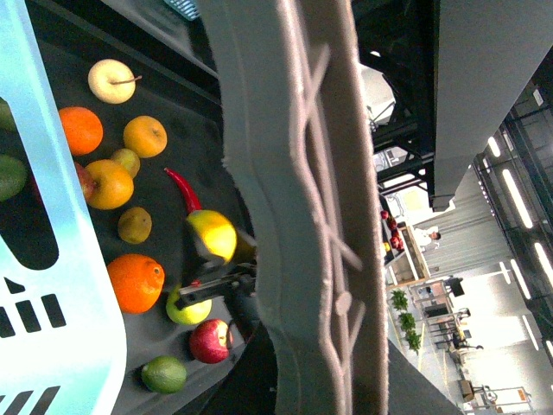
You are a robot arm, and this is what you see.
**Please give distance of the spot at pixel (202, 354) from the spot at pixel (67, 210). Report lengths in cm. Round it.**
Around 49 centimeters, point to point.

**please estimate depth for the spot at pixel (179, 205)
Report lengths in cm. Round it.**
I'd estimate 76 centimeters.

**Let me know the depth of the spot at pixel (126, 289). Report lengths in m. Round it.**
The camera is 0.51 meters from the spot at pixel (126, 289).

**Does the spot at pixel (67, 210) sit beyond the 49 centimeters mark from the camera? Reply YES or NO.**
NO

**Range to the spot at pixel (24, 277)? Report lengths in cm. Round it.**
The camera is 22 centimeters from the spot at pixel (24, 277).

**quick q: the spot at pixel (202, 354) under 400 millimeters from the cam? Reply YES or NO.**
NO

